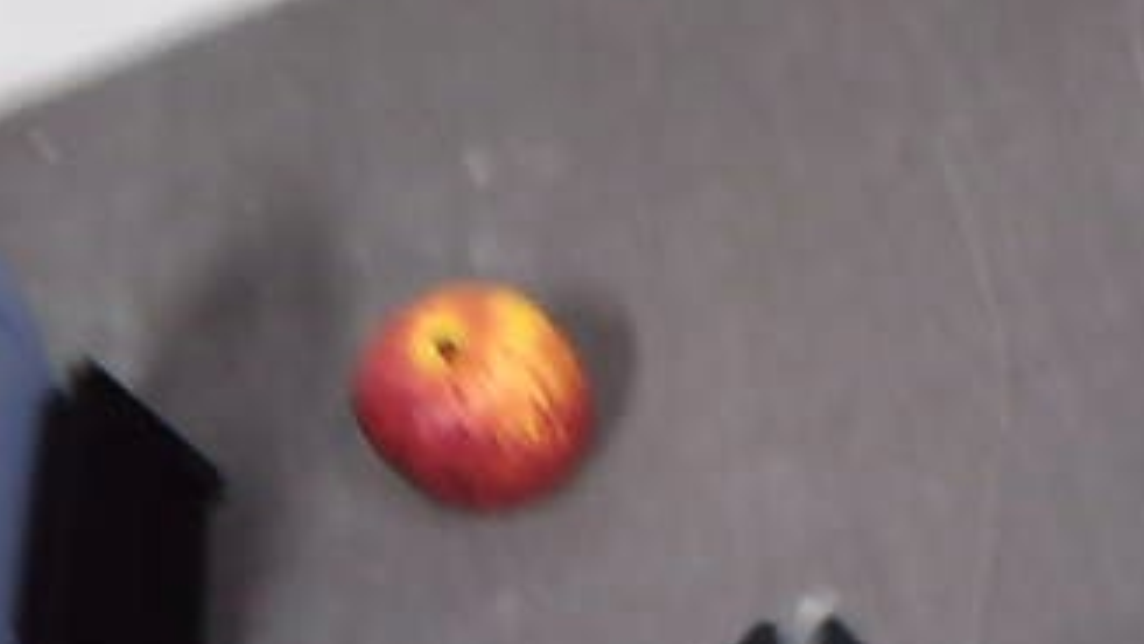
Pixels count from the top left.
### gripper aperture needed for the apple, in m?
0.079m

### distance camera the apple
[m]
0.497m

